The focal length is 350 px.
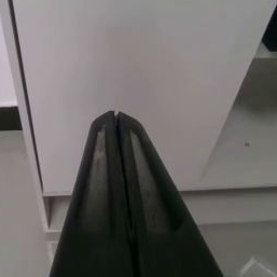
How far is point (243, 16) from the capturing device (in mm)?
269

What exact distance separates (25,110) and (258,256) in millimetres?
396

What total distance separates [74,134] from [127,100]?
6.3 cm

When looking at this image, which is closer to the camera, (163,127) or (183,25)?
(183,25)

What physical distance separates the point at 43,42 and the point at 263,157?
0.333 metres

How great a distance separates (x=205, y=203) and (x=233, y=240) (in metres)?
0.065

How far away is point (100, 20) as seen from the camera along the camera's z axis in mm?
250

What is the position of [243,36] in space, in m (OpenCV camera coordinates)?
(0.079, -0.079, 0.283)

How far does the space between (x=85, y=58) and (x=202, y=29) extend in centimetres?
9.0

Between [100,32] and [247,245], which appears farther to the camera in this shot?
[247,245]

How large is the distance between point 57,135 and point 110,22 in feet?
0.412

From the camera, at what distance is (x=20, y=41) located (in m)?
0.248

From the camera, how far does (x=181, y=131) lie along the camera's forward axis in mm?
358

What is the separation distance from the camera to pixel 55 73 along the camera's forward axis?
0.907 feet

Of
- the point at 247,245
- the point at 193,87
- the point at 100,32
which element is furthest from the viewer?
the point at 247,245

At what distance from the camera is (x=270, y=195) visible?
571mm

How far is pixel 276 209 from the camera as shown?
561 mm

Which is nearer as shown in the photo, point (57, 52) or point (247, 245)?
point (57, 52)

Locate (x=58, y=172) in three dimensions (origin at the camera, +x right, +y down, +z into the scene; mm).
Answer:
(-87, 36, 374)

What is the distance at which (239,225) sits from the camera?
0.547 metres

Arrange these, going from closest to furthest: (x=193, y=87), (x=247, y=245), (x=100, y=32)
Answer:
1. (x=100, y=32)
2. (x=193, y=87)
3. (x=247, y=245)

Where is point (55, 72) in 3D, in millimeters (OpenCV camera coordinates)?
(-67, -53, 276)

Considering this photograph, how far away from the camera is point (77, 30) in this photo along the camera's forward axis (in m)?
0.252
